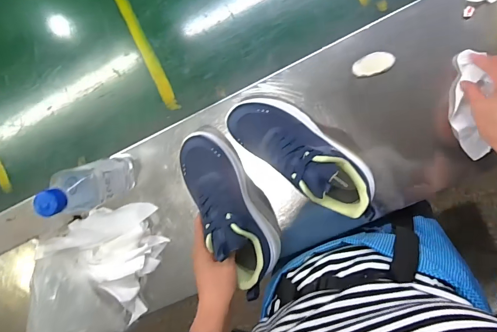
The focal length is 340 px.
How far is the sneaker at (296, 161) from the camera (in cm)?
46.2
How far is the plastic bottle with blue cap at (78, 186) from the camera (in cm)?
48.4
